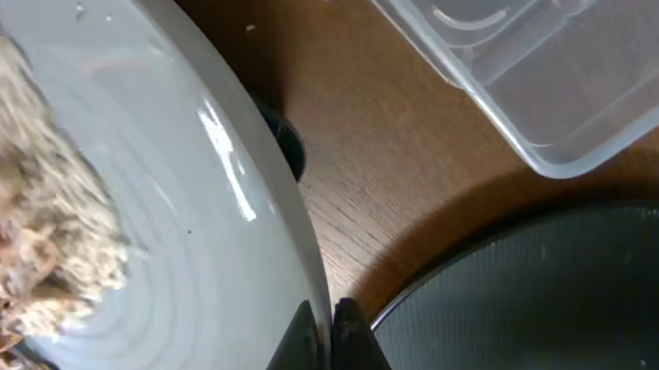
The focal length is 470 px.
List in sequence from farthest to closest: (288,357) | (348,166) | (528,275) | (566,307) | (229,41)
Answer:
1. (566,307)
2. (528,275)
3. (348,166)
4. (229,41)
5. (288,357)

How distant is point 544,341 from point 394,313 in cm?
15.2

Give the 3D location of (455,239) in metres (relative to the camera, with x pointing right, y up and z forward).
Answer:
(0.087, -0.038, 0.325)

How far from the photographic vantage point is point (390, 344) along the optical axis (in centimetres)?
36.7

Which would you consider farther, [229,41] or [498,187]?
[498,187]

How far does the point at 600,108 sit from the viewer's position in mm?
177

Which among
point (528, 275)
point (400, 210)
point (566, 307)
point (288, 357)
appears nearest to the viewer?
point (288, 357)

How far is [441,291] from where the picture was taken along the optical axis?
0.339 meters

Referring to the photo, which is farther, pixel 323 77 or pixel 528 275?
pixel 528 275

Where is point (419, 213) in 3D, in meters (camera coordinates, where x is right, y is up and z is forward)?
(0.059, -0.019, 0.308)

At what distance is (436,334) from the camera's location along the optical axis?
0.370 meters

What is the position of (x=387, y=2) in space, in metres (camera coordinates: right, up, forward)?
(0.029, 0.091, 0.228)

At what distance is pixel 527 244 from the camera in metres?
0.332

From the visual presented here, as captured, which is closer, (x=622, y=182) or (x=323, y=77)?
(x=323, y=77)

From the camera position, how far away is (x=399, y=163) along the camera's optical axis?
0.932 feet

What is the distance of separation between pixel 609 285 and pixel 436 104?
0.233 metres

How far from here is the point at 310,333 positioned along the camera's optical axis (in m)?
0.078

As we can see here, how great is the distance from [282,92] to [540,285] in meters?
0.252

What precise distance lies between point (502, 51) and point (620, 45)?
0.216ft

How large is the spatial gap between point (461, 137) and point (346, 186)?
2.98 inches

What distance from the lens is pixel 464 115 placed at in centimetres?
27.3

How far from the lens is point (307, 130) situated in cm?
26.3

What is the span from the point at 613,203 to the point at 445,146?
0.453 ft
